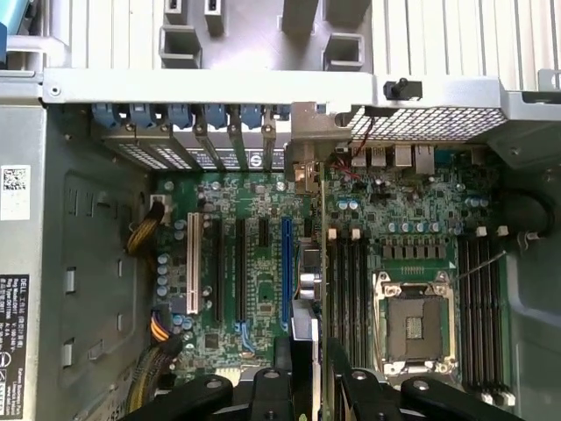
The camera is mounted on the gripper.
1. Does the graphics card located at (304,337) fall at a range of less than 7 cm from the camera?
Nope.
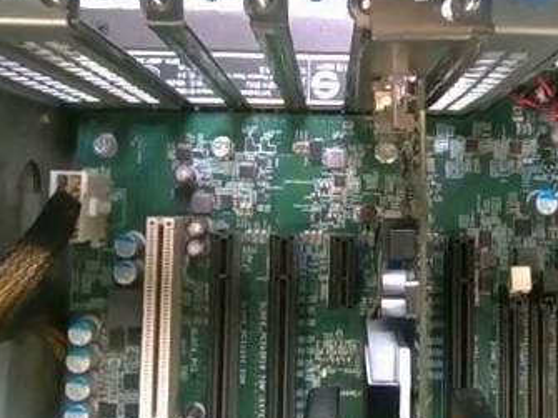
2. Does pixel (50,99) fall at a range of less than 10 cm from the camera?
Nope.
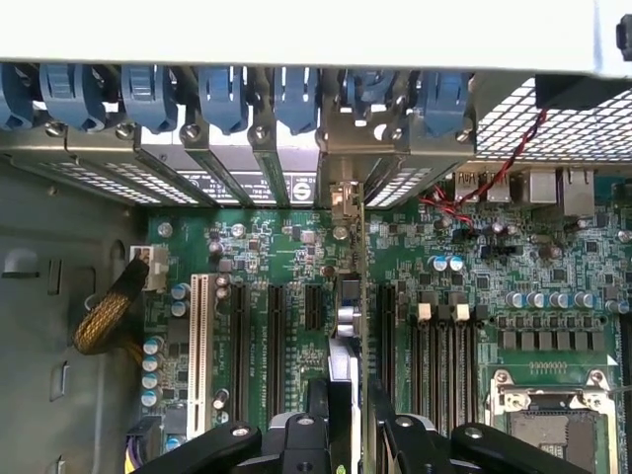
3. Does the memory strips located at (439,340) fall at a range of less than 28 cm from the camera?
Yep.
